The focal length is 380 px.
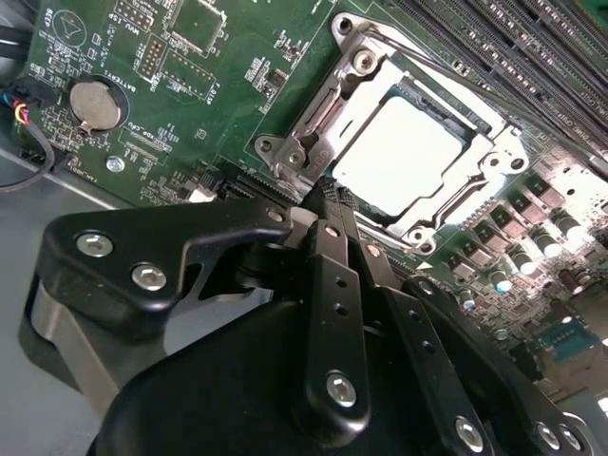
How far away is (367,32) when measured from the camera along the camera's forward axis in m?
0.13

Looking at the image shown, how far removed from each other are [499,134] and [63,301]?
0.16 metres

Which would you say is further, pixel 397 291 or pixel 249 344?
pixel 397 291

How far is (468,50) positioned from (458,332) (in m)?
0.10

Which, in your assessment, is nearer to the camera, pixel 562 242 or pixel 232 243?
pixel 232 243

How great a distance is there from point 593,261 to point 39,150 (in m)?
0.27

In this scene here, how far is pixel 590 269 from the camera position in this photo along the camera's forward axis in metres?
0.19

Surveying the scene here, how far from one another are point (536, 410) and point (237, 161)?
136mm

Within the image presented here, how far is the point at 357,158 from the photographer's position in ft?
0.51

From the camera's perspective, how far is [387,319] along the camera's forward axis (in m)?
0.09

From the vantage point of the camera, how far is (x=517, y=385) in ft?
0.29

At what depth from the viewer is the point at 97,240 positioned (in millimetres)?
72

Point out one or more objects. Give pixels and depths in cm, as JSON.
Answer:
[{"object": "cpu cover", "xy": [495, 159], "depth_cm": 15.7}, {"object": "green motherboard", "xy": [228, 67], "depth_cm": 14.6}, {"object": "silvery locking lever", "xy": [318, 118], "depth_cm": 14.9}]

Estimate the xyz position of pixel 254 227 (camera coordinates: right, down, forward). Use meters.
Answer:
(-0.013, 0.000, 0.102)

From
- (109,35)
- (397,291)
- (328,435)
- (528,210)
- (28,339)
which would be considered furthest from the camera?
(528,210)

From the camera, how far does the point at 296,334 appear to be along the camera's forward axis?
7.8cm

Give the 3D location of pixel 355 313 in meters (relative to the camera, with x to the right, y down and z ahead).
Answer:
(0.012, 0.019, 0.084)

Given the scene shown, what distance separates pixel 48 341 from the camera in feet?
0.25
